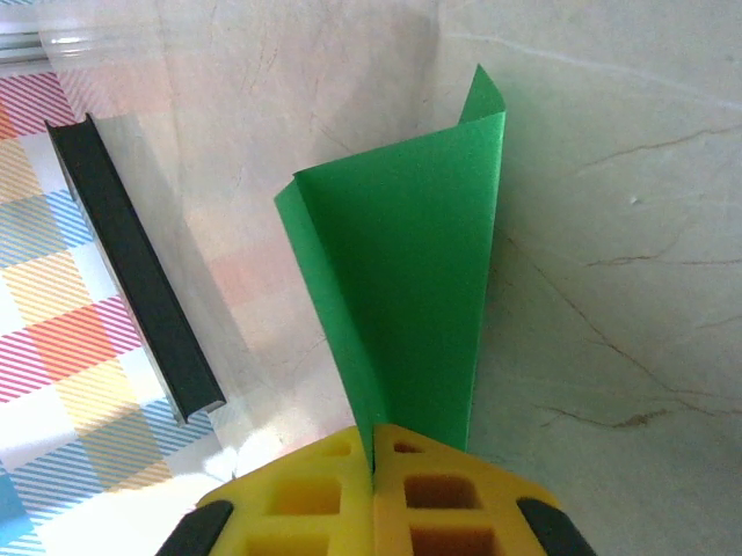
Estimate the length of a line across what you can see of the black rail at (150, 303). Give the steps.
Real size ≈ 34.1 cm
Endpoints: (66, 125), (201, 410)
Apparent size = sqrt((201 - 66)^2 + (410 - 125)^2) = 315 px
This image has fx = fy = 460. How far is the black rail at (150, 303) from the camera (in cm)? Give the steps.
Distance from the camera = focal length * real size / apparent size = 460 * 34.1 / 315 = 49.8 cm
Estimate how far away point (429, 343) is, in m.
0.101
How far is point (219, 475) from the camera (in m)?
0.737
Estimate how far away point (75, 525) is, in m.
0.633
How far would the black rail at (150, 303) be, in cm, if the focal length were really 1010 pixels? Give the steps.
Distance from the camera = focal length * real size / apparent size = 1010 * 34.1 / 315 = 109.3 cm
